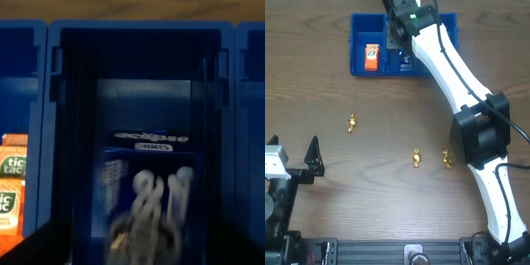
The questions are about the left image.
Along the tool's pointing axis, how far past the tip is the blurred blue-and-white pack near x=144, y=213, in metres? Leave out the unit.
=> 0.044
